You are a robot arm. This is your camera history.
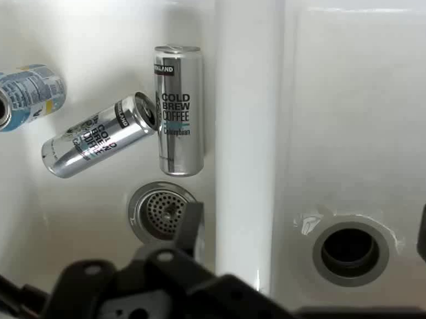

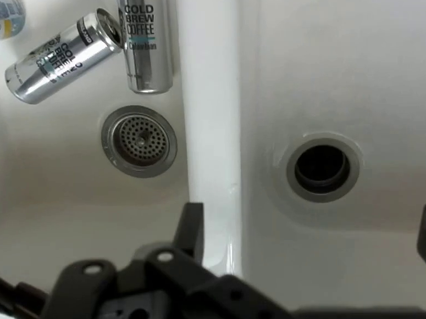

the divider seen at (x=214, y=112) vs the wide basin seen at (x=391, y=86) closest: the divider
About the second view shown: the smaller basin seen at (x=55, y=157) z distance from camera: 63 centimeters
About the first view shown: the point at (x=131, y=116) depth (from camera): 50 centimeters
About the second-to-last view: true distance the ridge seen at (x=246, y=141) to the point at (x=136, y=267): 22 centimeters
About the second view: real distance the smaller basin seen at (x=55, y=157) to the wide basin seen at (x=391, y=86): 51 centimeters
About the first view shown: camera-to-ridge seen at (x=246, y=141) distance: 33 centimeters
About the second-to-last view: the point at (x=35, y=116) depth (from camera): 50 centimeters
